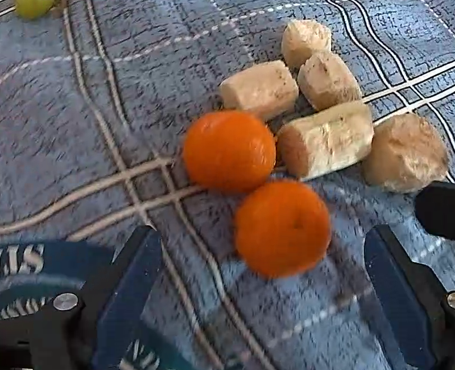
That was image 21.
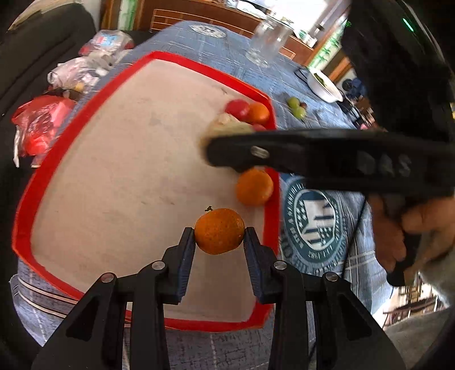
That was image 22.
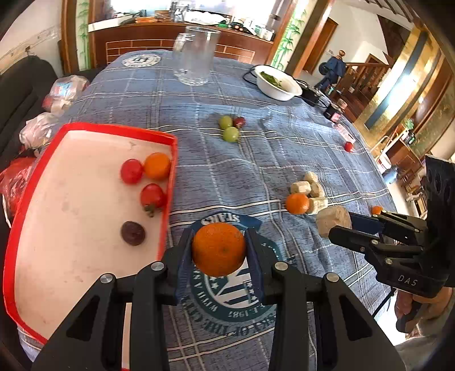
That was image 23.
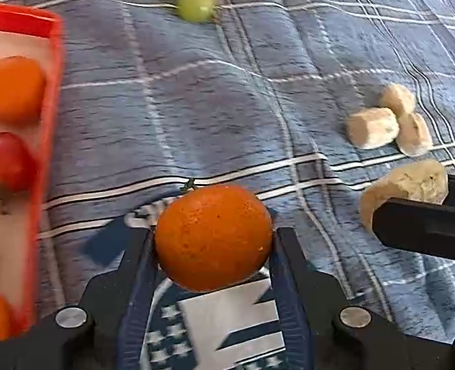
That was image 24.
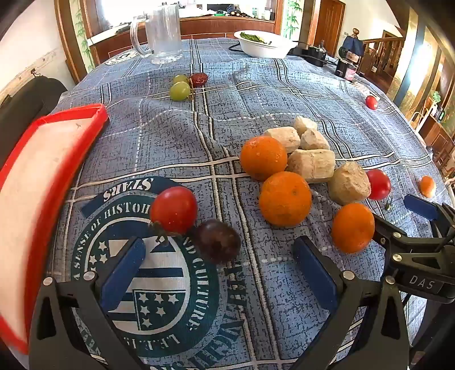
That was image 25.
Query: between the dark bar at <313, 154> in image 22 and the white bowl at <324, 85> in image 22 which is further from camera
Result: The white bowl
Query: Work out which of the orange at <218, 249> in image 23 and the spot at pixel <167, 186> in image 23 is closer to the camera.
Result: The orange at <218, 249> in image 23
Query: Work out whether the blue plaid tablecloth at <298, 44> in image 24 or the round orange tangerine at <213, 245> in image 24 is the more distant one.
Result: The blue plaid tablecloth
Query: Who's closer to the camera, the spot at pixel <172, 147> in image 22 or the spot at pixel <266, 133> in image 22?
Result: The spot at pixel <266, 133> in image 22
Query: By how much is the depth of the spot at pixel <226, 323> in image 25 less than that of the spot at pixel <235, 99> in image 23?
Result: 29.9 centimetres
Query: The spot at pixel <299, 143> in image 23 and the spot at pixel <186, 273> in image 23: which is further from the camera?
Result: The spot at pixel <299, 143> in image 23
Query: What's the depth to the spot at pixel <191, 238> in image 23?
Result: 10.5 centimetres
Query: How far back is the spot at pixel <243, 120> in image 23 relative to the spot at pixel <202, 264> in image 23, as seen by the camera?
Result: 21.8 centimetres
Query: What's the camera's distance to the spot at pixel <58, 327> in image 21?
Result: 7.1 centimetres
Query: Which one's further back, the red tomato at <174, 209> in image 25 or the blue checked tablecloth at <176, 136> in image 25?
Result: The blue checked tablecloth
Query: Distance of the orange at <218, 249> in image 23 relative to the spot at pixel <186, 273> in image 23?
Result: 2.4 centimetres
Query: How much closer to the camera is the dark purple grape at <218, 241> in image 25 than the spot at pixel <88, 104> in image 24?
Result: 12.3 centimetres
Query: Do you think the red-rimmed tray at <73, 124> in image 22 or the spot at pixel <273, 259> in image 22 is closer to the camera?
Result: The spot at pixel <273, 259> in image 22
